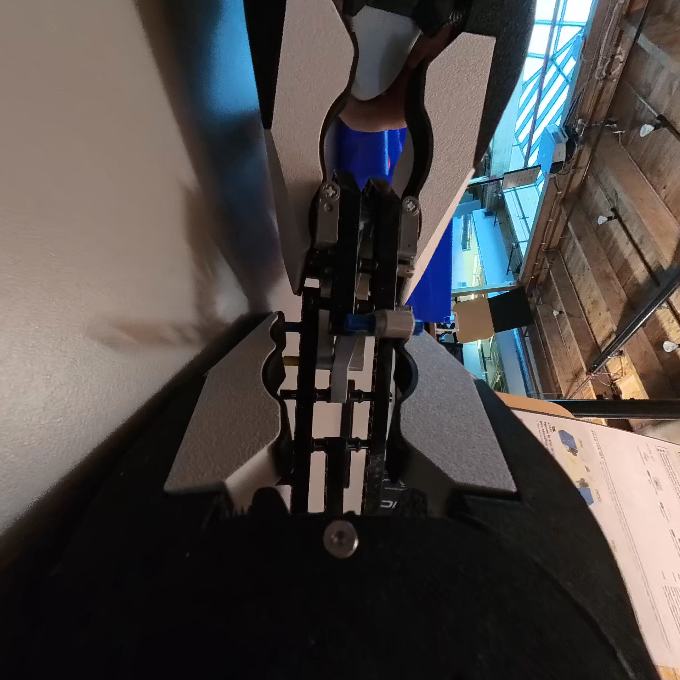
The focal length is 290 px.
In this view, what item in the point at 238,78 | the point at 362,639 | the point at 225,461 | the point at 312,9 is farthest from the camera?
the point at 238,78

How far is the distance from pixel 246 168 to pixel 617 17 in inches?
233.28

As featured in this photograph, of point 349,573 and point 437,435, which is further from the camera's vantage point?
point 437,435

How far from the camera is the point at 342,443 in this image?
12.4cm

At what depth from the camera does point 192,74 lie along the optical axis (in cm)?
11.1

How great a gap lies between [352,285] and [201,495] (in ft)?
0.257

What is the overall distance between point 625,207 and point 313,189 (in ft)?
19.434

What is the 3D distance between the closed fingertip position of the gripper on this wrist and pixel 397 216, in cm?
5.9

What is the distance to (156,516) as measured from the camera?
0.056m

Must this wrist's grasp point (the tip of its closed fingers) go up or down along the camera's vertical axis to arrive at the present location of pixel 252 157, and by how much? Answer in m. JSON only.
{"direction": "up", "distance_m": 0.079}

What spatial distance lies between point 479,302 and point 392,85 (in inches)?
83.76

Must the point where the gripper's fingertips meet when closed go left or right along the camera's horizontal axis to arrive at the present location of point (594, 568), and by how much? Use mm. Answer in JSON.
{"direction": "right", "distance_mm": 44}

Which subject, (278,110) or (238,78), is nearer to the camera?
(278,110)

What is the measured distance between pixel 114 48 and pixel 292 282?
0.087 metres

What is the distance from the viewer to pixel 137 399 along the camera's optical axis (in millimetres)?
81

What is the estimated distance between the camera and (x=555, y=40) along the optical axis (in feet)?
14.579

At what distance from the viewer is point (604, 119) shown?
3.938 m

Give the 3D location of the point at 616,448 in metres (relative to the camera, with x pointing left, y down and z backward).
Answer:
(-0.449, 0.176, -0.463)

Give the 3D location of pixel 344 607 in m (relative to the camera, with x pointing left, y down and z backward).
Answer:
(-0.001, 0.039, -0.042)

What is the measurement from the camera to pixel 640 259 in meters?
3.833

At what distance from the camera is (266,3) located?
9.1 cm

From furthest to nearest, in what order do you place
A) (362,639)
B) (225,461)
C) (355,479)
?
(355,479) → (225,461) → (362,639)

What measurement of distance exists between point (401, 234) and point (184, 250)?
79mm

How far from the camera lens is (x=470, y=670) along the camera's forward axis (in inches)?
1.46

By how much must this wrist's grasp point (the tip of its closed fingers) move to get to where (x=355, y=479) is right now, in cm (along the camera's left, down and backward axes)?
(-1.5, 15.1, -12.7)

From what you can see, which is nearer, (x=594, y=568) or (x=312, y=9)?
(x=594, y=568)

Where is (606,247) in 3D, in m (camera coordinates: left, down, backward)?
(-4.218, -1.464, -4.509)
